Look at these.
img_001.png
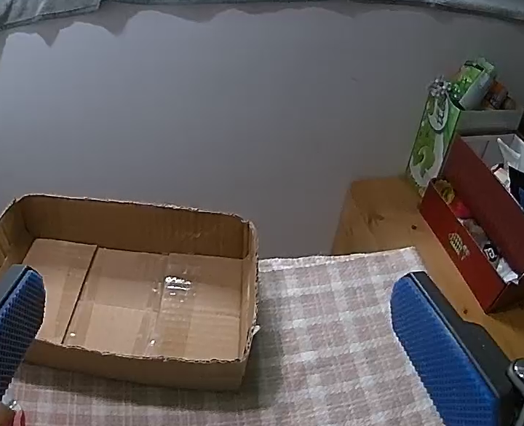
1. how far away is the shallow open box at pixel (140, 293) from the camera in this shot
The camera is separated from the shallow open box at pixel (140, 293) by 17.3 inches.
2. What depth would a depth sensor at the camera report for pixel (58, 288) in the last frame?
Pixel (58, 288) in the last frame lies at roughly 16.7 inches from the camera.
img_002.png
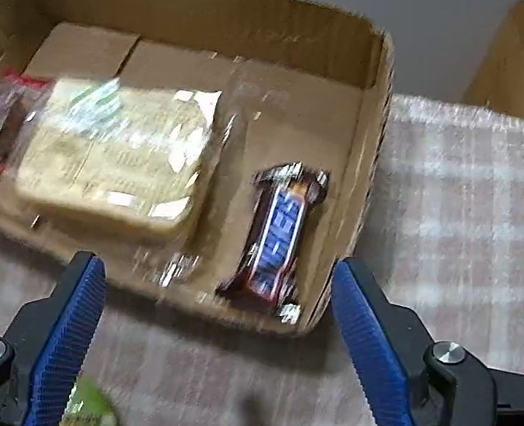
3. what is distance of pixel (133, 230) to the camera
In this image, the depth of pixel (133, 230) is roughly 8.5 inches.
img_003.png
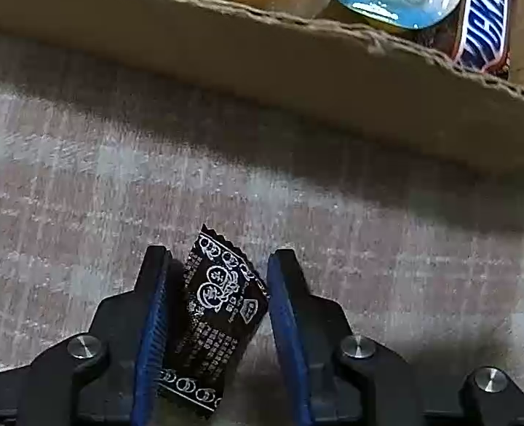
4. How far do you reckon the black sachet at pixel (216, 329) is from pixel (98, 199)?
The 3D distance between the black sachet at pixel (216, 329) and pixel (98, 199) comes to 2.1 inches.
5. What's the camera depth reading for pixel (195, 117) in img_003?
Relative to the camera, pixel (195, 117) in img_003 sits at a depth of 5.4 inches.
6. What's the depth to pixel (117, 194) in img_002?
The range from the camera to pixel (117, 194) in img_002 is 8.4 inches.
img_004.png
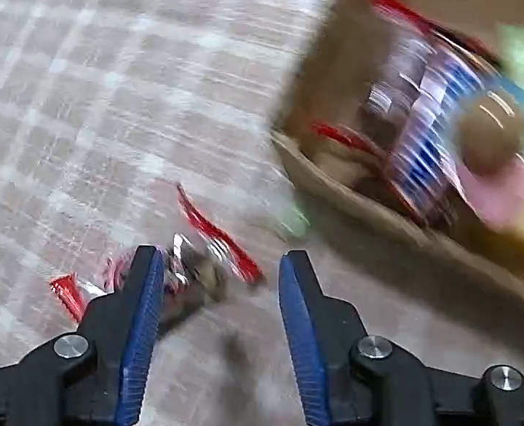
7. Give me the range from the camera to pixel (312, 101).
In this image, the depth of pixel (312, 101) is roughly 6.7 inches.
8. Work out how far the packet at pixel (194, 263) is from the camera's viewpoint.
The distance from the camera to the packet at pixel (194, 263) is 7.5 inches.
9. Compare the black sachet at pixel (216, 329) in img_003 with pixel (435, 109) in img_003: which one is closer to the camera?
Comparing the black sachet at pixel (216, 329) in img_003 and pixel (435, 109) in img_003, the smaller distance from the camera belongs to pixel (435, 109) in img_003.
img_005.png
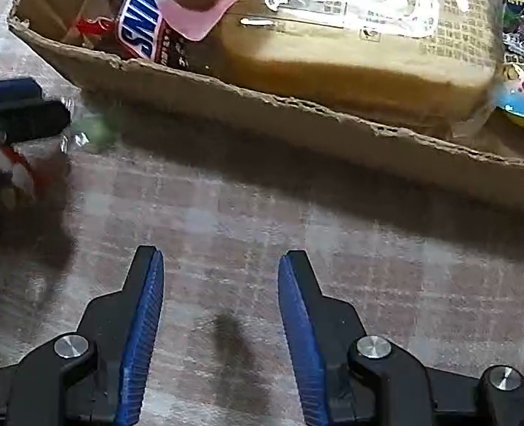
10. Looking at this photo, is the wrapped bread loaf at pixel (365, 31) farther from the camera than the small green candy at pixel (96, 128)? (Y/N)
N.
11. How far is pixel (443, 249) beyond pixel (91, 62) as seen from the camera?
The offset in depth of pixel (443, 249) relative to pixel (91, 62) is 1.1 inches.
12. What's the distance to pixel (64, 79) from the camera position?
Pixel (64, 79) lies at roughly 7.3 inches from the camera.
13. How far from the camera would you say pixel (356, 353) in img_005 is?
From where the picture was taken, pixel (356, 353) in img_005 is about 3.3 inches away.
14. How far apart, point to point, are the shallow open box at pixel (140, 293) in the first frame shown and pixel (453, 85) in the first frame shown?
The actual distance between the shallow open box at pixel (140, 293) in the first frame shown and pixel (453, 85) in the first frame shown is close to 29.3 inches.
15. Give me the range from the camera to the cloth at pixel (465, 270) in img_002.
The image puts the cloth at pixel (465, 270) in img_002 at a depth of 9.5 inches.
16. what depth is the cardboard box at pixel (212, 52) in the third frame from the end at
The distance from the camera to the cardboard box at pixel (212, 52) in the third frame from the end is 3.9 inches.
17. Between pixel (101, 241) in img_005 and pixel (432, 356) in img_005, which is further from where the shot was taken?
Of pixel (432, 356) in img_005 and pixel (101, 241) in img_005, the more distant from the viewpoint is pixel (101, 241) in img_005.
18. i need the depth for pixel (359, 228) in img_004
Along the camera's viewing axis, pixel (359, 228) in img_004 is 7.8 inches out.
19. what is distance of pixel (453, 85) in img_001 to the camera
Seen from the camera, pixel (453, 85) in img_001 lies at a depth of 33.3 inches.
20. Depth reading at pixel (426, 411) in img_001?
The camera is separated from pixel (426, 411) in img_001 by 14.5 inches.
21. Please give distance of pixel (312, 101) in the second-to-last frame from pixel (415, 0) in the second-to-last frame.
distance from pixel (312, 101) in the second-to-last frame to pixel (415, 0) in the second-to-last frame is roughly 4.0 inches
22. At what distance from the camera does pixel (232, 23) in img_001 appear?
Relative to the camera, pixel (232, 23) in img_001 sits at a depth of 28.4 inches.
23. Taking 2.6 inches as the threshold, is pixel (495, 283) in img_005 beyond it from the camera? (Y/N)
Y.
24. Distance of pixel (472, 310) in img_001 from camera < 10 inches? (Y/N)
N.
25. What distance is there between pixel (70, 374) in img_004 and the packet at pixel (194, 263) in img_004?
Taking depth into account, pixel (70, 374) in img_004 and the packet at pixel (194, 263) in img_004 are 4.7 inches apart.
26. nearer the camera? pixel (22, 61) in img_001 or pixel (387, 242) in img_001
Of pixel (22, 61) in img_001 and pixel (387, 242) in img_001, the lower depth value goes to pixel (22, 61) in img_001.
